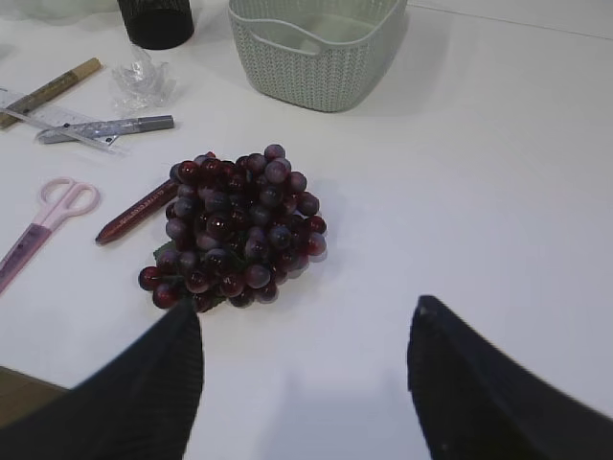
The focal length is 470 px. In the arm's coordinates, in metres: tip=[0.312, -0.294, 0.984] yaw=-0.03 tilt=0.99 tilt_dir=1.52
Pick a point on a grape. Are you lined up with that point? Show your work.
Grape: pixel (234, 230)
Going straight down, the gripper lands at: (286, 431)
Offset right in the picture ≈ -0.040 m
Offset up in the picture ≈ 0.129 m
Picture right, in the arm's axes = (cos(yaw), sin(yaw)) = (cos(-0.03), sin(-0.03)) = (1.000, -0.030)
Picture up, in the arm's axes = (-sin(yaw), cos(yaw)) = (0.030, 1.000)
Move = offset right × picture right + offset up × picture up = -0.040 × (1.000, -0.030) + 0.129 × (0.030, 1.000) = (-0.036, 0.130) m
Target = tip + move = (0.312, -0.294) + (-0.036, 0.130) = (0.276, -0.164) m
Distance to move = √((-0.036)² + 0.130²) = 0.135 m
Lined up (within 0.02 m)? 0.135 ≥ 0.02, so no
